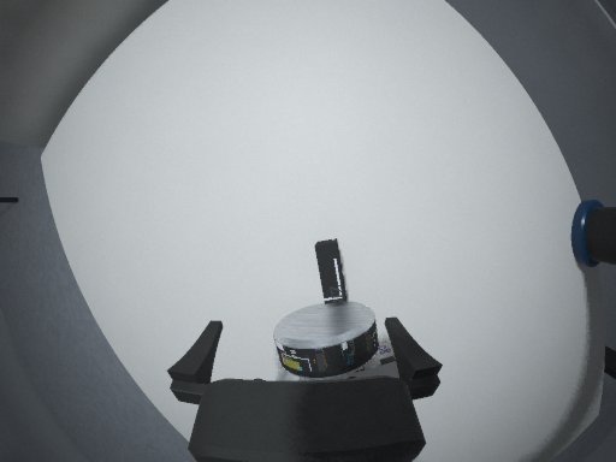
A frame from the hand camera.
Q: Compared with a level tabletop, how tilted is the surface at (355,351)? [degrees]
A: 32°
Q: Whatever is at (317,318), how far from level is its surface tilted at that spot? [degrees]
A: 90°
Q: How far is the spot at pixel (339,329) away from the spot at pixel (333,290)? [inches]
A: 1.6 inches
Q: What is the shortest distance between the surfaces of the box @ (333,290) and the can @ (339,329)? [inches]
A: 0.3 inches
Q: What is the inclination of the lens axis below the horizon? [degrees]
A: 83°
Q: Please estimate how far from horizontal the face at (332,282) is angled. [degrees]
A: 0°
